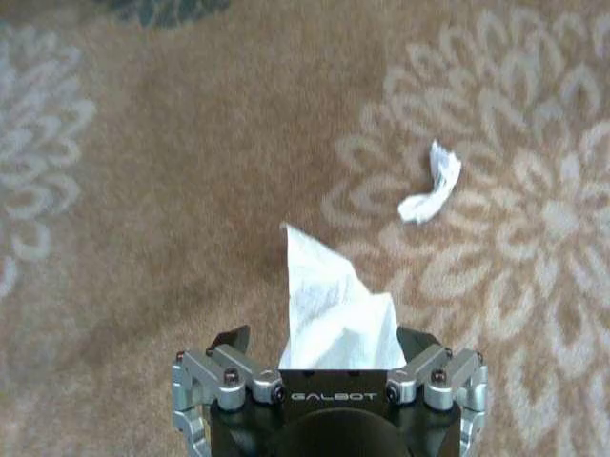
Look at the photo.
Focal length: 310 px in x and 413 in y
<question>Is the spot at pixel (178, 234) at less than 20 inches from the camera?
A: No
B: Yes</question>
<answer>B</answer>
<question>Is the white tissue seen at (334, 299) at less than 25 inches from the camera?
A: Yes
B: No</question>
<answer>A</answer>
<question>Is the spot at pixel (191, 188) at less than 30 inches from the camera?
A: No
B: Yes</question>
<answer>B</answer>
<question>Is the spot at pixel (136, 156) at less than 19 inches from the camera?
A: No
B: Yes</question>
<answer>B</answer>
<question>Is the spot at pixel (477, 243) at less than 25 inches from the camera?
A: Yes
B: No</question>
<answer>A</answer>
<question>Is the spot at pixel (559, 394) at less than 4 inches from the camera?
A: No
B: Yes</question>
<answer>A</answer>
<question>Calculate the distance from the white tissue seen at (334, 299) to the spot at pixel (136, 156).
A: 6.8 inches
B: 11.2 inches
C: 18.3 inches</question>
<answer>B</answer>
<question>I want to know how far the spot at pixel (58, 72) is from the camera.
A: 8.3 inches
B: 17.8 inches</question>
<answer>B</answer>
